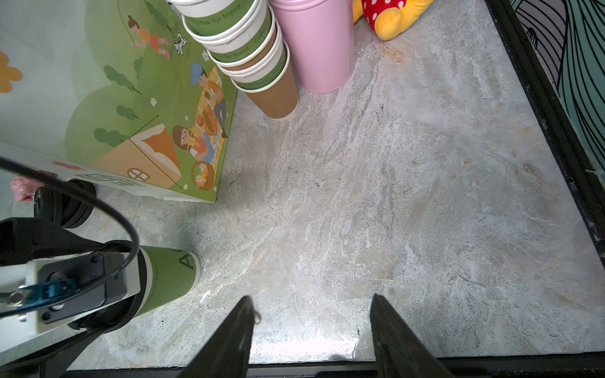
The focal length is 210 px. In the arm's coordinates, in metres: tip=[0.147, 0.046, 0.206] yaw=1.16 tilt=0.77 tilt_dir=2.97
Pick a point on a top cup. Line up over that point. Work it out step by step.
Top cup: pixel (211, 16)
Going straight down, the gripper lands at: (343, 269)
Gap right in the picture ≈ -0.092 m
Gap up in the picture ≈ 0.209 m
Picture right, in the arm's axes = (cos(yaw), sin(yaw)) = (cos(1.16), sin(1.16)) = (0.399, 0.917)
Picture up, in the arm's axes = (-sin(yaw), cos(yaw)) = (-0.917, 0.399)
Move = gap right * picture right + gap up * picture up = -0.092 * (0.399, 0.917) + 0.209 * (-0.917, 0.399) = (-0.228, -0.001) m
Goal = tip + move = (0.147, 0.046) + (-0.228, -0.001) = (-0.081, 0.045) m
Length of the move = sqrt((-0.228)^2 + (-0.001)^2) = 0.228 m
Lined up already (within 0.02 m)? 0.228 >= 0.02, so no
